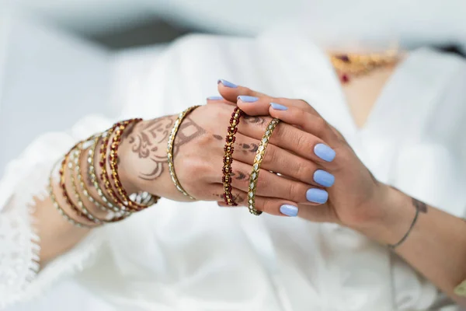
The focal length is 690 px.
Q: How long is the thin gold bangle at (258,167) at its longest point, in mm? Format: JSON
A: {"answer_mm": 64}
